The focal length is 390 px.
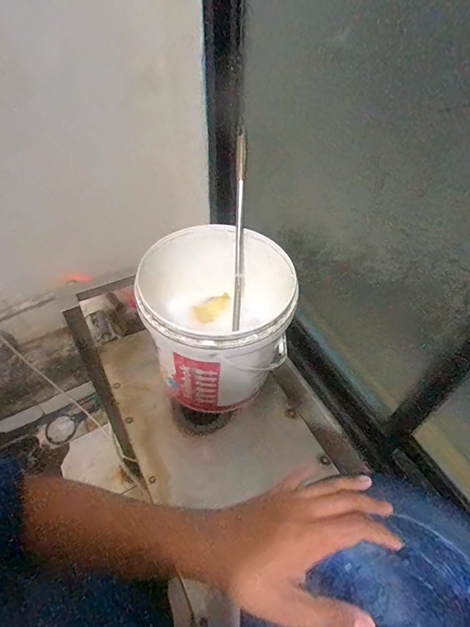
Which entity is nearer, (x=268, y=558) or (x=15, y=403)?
(x=268, y=558)

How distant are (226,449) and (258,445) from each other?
0.074 meters

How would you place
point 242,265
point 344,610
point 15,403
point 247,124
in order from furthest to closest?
1. point 15,403
2. point 242,265
3. point 247,124
4. point 344,610

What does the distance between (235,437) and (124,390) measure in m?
0.280

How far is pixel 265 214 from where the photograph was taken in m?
0.798

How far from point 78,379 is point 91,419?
17.8cm

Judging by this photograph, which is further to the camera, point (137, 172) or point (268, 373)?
point (137, 172)

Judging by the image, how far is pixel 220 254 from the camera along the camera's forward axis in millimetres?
895

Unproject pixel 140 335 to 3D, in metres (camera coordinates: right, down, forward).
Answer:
(-0.248, 0.057, 1.002)

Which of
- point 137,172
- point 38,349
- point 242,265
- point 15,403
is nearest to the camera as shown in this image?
point 242,265

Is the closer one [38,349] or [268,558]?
[268,558]

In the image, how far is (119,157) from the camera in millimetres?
976

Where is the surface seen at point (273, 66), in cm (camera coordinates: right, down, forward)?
(6.6, -42.8, 67.5)

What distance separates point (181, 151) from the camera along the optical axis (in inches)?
41.04

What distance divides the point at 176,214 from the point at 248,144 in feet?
1.839

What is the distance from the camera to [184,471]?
0.820 meters

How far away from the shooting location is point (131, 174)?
106.5 cm

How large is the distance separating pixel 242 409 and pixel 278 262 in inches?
13.37

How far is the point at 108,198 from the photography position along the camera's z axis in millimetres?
1139

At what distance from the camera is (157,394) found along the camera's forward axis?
0.876 metres

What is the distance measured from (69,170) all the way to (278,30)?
1.895 feet

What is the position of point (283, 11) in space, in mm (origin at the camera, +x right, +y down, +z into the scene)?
(78, -489, 633)

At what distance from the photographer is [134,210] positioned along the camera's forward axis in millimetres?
1241
